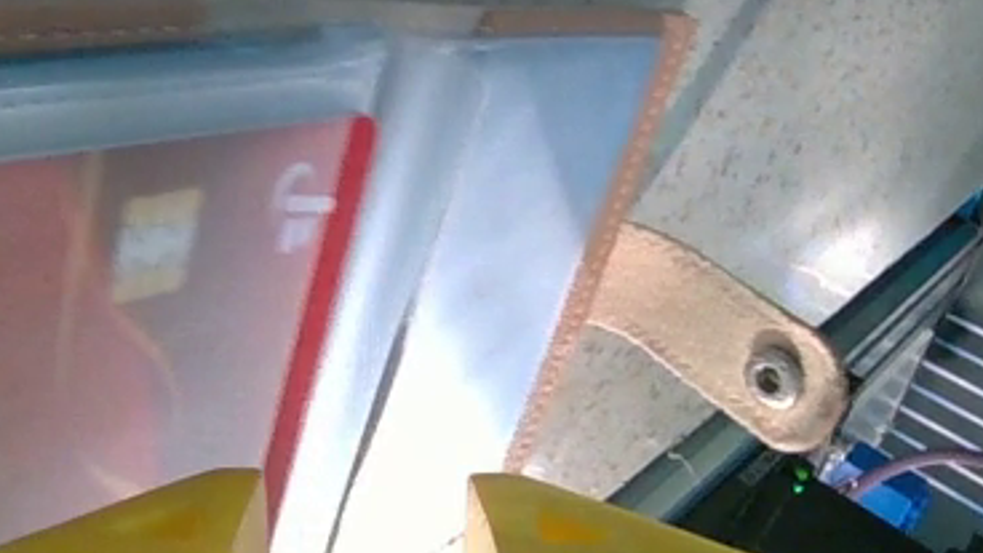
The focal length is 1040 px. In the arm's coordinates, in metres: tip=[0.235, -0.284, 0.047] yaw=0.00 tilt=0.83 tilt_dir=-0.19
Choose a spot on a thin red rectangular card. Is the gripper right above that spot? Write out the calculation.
Thin red rectangular card: at (30, 335)
Spot straight below the gripper: (183, 376)
Error right in the picture ≈ -0.015 m
Error up in the picture ≈ 0.017 m
Picture right, in the arm's axes = (cos(yaw), sin(yaw)) = (cos(0.00), sin(0.00)) = (1.000, 0.000)
Picture up, in the arm's axes = (-sin(yaw), cos(yaw)) = (0.000, 1.000)
Move = error right · picture right + error up · picture up = -0.015 · (1.000, 0.000) + 0.017 · (0.000, 1.000) = (-0.015, 0.017) m
Goal = tip + move = (0.235, -0.284) + (-0.015, 0.017) = (0.220, -0.267) m
Length of the move = √((-0.015)² + 0.017²) = 0.023 m
Lined up (within 0.02 m)? 0.023 ≥ 0.02, so no
